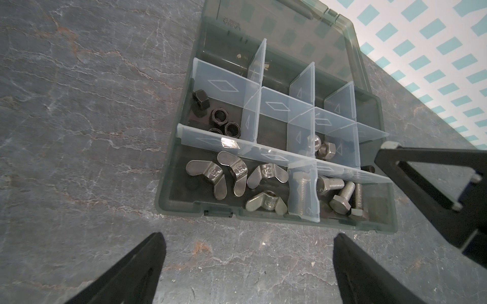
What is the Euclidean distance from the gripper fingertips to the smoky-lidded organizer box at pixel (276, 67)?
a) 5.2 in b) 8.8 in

b) 8.8 in

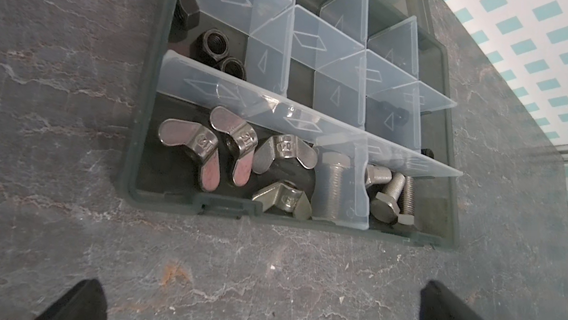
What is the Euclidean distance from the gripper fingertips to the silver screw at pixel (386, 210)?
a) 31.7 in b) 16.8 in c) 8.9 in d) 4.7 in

c) 8.9 in

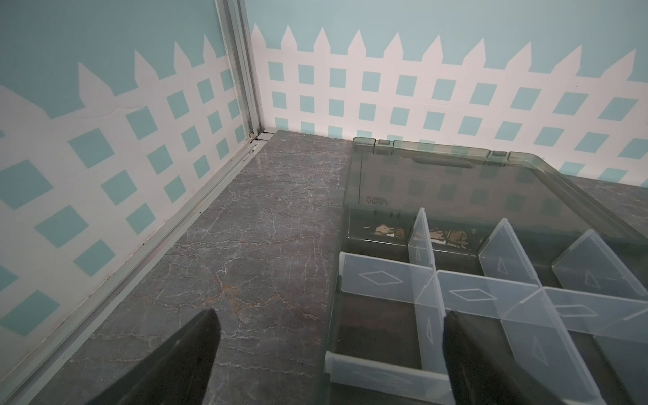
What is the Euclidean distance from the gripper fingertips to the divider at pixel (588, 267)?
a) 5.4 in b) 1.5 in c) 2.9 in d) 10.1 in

d) 10.1 in

